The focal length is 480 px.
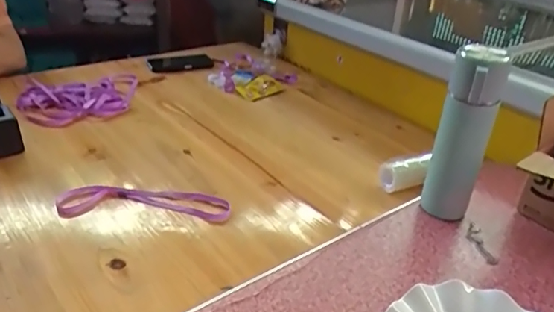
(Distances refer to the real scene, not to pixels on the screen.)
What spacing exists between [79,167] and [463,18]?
1.747m

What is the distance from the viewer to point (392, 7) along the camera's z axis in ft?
5.952

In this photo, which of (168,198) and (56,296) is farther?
(168,198)

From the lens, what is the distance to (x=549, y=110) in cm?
63.8

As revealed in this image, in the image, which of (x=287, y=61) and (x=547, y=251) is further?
(x=287, y=61)

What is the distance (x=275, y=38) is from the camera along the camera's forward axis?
3.913 feet

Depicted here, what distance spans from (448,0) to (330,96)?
1.182 metres

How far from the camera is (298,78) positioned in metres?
1.120

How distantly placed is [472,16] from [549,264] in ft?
5.344

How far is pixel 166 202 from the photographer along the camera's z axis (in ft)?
2.364

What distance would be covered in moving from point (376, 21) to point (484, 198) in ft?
3.712

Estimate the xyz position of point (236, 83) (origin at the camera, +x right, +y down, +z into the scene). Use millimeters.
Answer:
(-89, -158, 1052)

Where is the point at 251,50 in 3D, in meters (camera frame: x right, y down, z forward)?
(-0.069, -0.281, 1.274)

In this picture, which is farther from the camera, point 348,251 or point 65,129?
point 65,129

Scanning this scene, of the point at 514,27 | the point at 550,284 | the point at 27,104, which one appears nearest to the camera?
the point at 550,284

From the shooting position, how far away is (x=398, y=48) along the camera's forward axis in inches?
50.84

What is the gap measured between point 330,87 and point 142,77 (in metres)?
0.434

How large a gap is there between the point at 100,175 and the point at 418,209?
1.787 feet

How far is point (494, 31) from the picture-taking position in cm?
200.3

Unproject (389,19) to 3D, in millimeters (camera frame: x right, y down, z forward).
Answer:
(438, -527, 1851)

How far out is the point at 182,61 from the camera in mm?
1159

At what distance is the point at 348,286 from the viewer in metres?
0.562

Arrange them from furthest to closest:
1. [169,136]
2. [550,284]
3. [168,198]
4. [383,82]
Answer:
[383,82] → [169,136] → [168,198] → [550,284]
